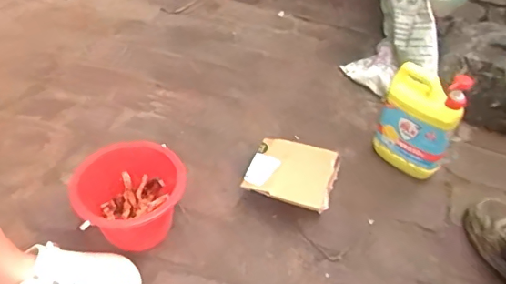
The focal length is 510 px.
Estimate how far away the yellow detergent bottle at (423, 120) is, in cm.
102.0
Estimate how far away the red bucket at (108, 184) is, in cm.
91.0
